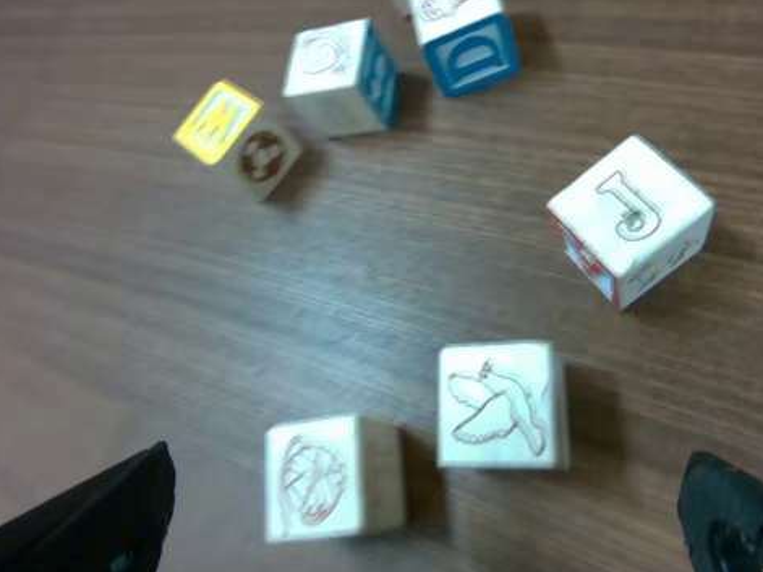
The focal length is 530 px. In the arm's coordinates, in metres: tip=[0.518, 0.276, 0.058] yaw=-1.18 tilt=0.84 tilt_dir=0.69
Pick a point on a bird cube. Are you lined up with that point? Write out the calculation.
Bird cube: at (502, 381)
Going straight down, the gripper lands at: (495, 480)
Error right in the image ≈ 0.010 m
Error up in the image ≈ 0.023 m
Image right, in the arm's axes = (cos(yaw), sin(yaw)) = (cos(-1.18), sin(-1.18)) = (0.381, -0.925)
Image up, in the arm's axes = (-sin(yaw), cos(yaw)) = (0.925, 0.381)
Move = error right × image right + error up × image up = 0.010 × (0.381, -0.925) + 0.023 × (0.925, 0.381) = (0.025, 0.000) m
Goal = tip + move = (0.518, 0.276) + (0.025, 0.000) = (0.543, 0.276) m
Distance to move = √(0.025² + 0.000²) = 0.025 m
Lined up (within 0.02 m)? 0.025 ≥ 0.02, so no
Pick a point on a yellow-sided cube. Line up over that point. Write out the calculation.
Yellow-sided cube: at (229, 133)
Going straight down, the gripper lands at: (495, 480)
Error right in the image ≈ -0.089 m
Error up in the image ≈ 0.119 m
Image right, in the arm's axes = (cos(yaw), sin(yaw)) = (cos(-1.18), sin(-1.18)) = (0.381, -0.925)
Image up, in the arm's axes = (-sin(yaw), cos(yaw)) = (0.925, 0.381)
Move = error right × image right + error up × image up = -0.089 × (0.381, -0.925) + 0.119 × (0.925, 0.381) = (0.076, 0.128) m
Goal = tip + move = (0.518, 0.276) + (0.076, 0.128) = (0.594, 0.404) m
Distance to move = √(0.076² + 0.128²) = 0.149 m
Already lined up (within 0.02 m)? 0.149 ≥ 0.02, so no
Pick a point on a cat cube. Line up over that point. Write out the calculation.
Cat cube: at (341, 76)
Going straight down, the gripper lands at: (495, 480)
Error right in the image ≈ -0.044 m
Error up in the image ≈ 0.133 m
Image right, in the arm's axes = (cos(yaw), sin(yaw)) = (cos(-1.18), sin(-1.18)) = (0.381, -0.925)
Image up, in the arm's axes = (-sin(yaw), cos(yaw)) = (0.925, 0.381)
Move = error right × image right + error up × image up = -0.044 × (0.381, -0.925) + 0.133 × (0.925, 0.381) = (0.106, 0.091) m
Goal = tip + move = (0.518, 0.276) + (0.106, 0.091) = (0.624, 0.367) m
Distance to move = √(0.106² + 0.091²) = 0.140 m
Already lined up (within 0.02 m)? 0.140 ≥ 0.02, so no
